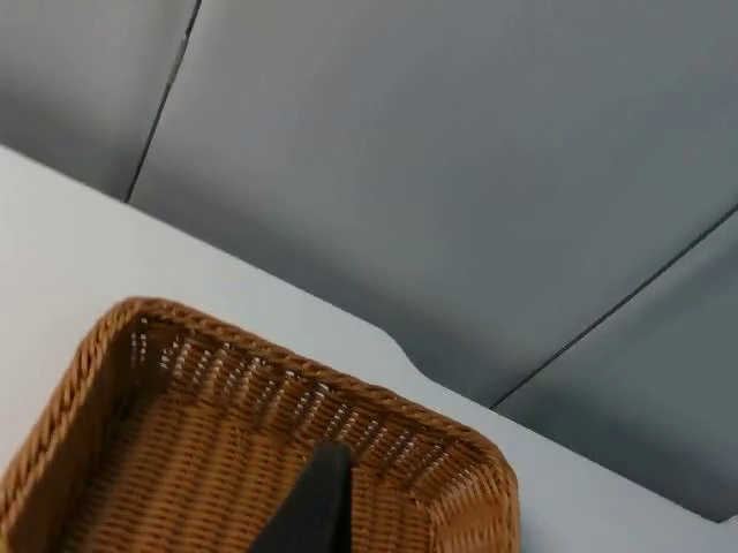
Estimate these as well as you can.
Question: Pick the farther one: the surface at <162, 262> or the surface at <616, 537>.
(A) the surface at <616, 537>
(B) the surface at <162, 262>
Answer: A

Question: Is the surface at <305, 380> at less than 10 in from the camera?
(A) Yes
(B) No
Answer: B

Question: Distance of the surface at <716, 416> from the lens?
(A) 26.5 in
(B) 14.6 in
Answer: A

